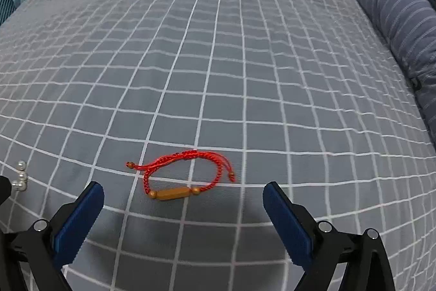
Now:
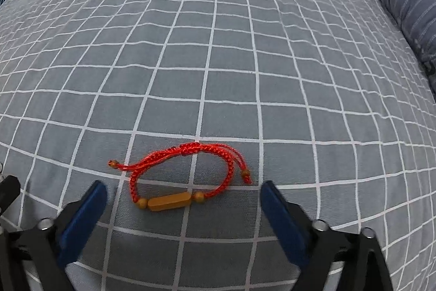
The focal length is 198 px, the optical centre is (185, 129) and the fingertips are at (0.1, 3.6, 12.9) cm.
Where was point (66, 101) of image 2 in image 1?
[88, 113]
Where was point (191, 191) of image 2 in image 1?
[190, 186]
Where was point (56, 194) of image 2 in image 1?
[79, 188]
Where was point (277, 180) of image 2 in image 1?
[257, 180]
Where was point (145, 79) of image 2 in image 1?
[155, 100]
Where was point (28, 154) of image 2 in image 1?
[52, 155]
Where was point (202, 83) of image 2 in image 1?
[200, 104]
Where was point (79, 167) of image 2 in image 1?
[101, 167]
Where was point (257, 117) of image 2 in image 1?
[243, 132]
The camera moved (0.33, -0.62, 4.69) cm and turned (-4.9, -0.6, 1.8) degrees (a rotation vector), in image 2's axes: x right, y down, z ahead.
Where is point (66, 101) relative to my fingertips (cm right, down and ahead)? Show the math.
In image 1: (88, 113)
Lens distortion: too large to triangulate
Estimated depth ~ 17.4 cm
Right of the camera ~ -12.1 cm
Down from the camera ~ -2.9 cm
Offset = (right, down, depth) - fingertips = (-12.1, -2.9, 17.4) - (0.1, 3.6, 12.9) = (-12.2, -6.5, 4.5) cm
Would the fingertips close on that exact spot? no
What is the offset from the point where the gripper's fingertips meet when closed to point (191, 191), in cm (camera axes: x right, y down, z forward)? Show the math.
In image 1: (190, 186)
Lens distortion: small
Corrected for the turn = (190, 186) rotated by (4.9, 0.6, -1.8) degrees = (193, 168)
Disparity in y = 168 - 191 = -23 px
Pixels from centre = 168 - 129 = 39 px
Depth = (focal length * move down - pixels from centre * move ahead) / disparity = (198 * (-0.62) - 39 * 4.69) / (-23) = (-122.76 - 182.91) / (-23) = -305.67 / (-23) = 13.3 cm
Right of the camera = (x - centre x) * depth / focal length = (191 - 185) * 13.3 / 198 = 0.4 cm
Down from the camera = (y - centre y) * depth / focal length = (191 - 129) * 13.3 / 198 = 4.2 cm
Offset = (right, down, depth) - fingertips = (0.4, 4.2, 13.3) - (0.1, 3.6, 12.9) = (0.3, 0.6, 0.4) cm
Would the fingertips close on that exact spot? yes
